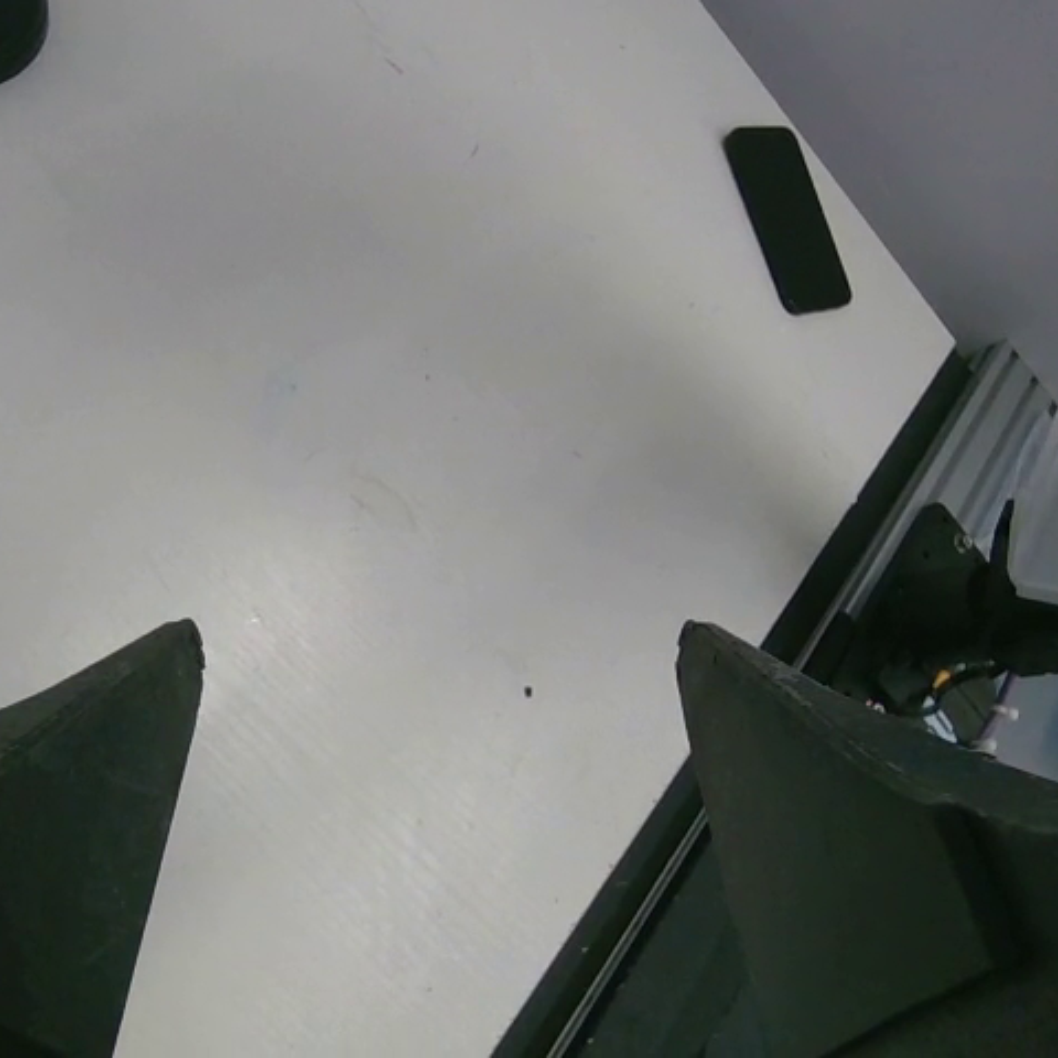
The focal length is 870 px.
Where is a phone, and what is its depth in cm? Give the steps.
Pixel: (763, 155)
Opposite edges: (754, 127), (821, 309)
Size in pixels = sqrt((821 - 754)^2 + (309 - 127)^2) = 194 px
Actual size ≈ 14.7 cm
Distance from the camera = focal length * actual size / size in pixels = 870 * 14.7 / 194 = 65.9 cm
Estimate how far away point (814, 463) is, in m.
0.598
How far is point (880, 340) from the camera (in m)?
0.661
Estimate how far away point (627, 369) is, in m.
0.540
